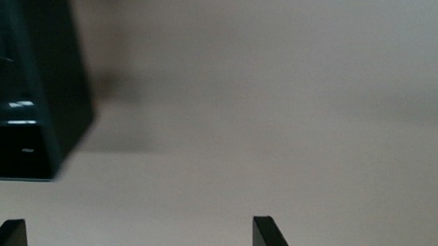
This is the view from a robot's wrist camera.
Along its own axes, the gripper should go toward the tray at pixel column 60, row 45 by 8.5 centimeters left and 7.5 centimeters up.
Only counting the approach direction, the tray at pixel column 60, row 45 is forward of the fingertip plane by 20.1 centimeters.
